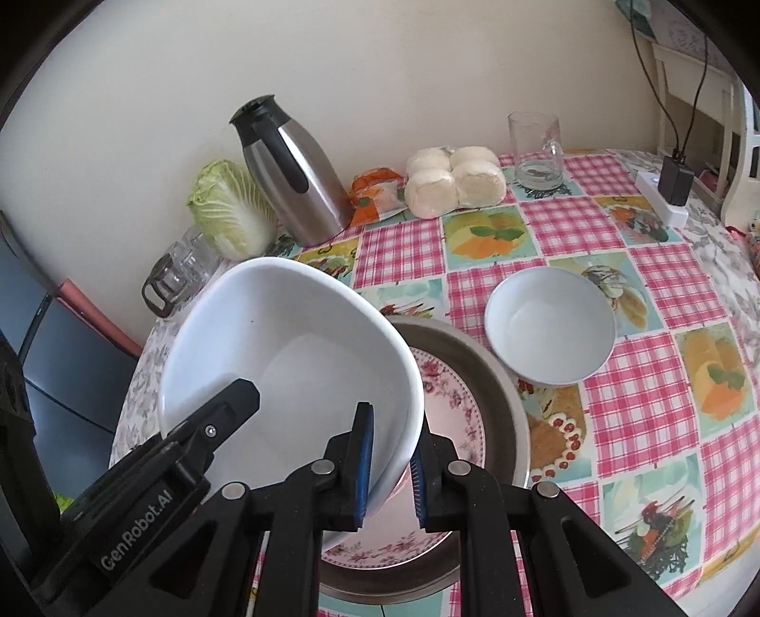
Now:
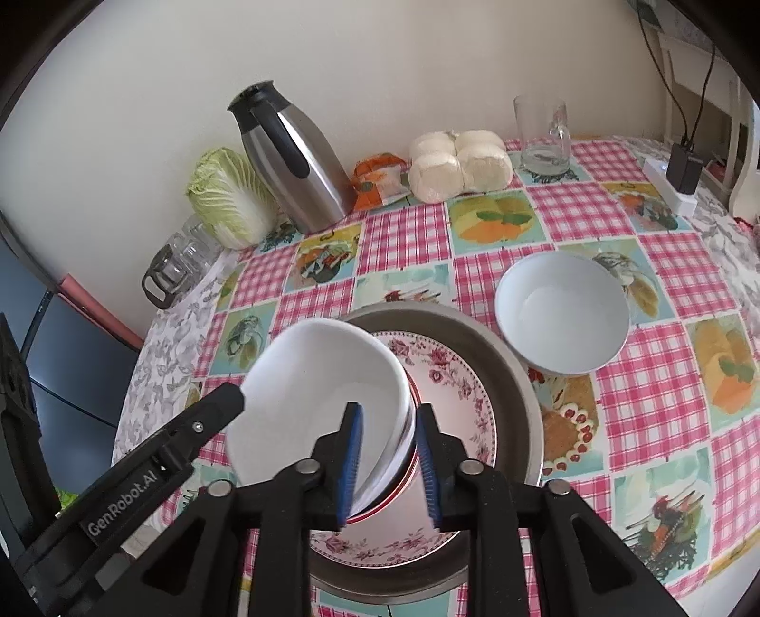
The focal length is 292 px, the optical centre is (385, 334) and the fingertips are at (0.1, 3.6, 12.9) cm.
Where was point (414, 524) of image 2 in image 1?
[407, 528]
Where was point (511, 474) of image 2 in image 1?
[500, 478]
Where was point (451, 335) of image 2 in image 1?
[442, 348]
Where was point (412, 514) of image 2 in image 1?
[403, 518]
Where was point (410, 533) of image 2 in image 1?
[402, 536]
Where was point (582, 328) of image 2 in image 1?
[570, 340]
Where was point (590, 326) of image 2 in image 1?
[579, 338]
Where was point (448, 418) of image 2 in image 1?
[439, 426]
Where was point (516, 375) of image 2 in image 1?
[504, 386]
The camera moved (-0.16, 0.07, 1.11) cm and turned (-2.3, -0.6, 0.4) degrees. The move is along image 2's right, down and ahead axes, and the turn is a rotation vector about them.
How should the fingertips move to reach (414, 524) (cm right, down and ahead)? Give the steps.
In image 1: (407, 528)
Lens distortion: too large to triangulate
Depth ~ 16.7 cm
Right of the camera ~ 2.0 cm
Down from the camera ~ 12.9 cm
Offset = (right, down, depth) - fingertips = (2.0, 12.9, 16.7) - (0.1, 3.6, 12.9) = (1.9, 9.3, 3.8) cm
Between the fingers? no
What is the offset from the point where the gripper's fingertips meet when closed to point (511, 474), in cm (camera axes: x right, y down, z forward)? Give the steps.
In image 1: (500, 478)
Lens distortion: too large to triangulate
Depth ~ 14.6 cm
Right of the camera ~ 7.4 cm
Down from the camera ~ 8.3 cm
Offset = (right, down, depth) - fingertips = (7.4, 8.3, 14.6) - (0.1, 3.6, 12.9) = (7.3, 4.7, 1.7) cm
Between the fingers? no
